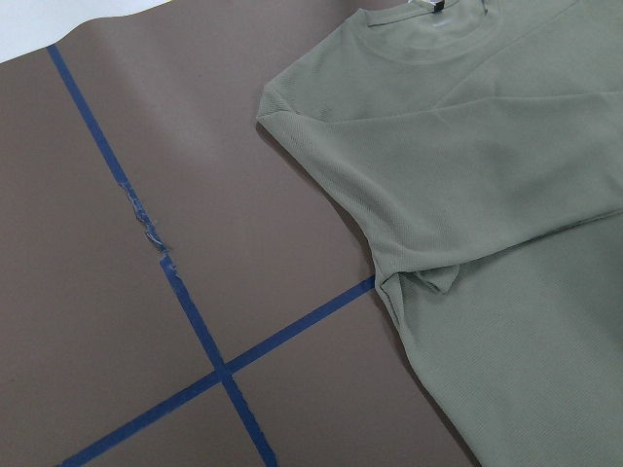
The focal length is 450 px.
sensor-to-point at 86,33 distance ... 49.7 cm
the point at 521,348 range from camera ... 38.8 cm
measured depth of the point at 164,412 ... 35.2 cm
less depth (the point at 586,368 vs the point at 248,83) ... The point at 586,368
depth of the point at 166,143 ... 44.8 cm
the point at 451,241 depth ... 41.3 cm
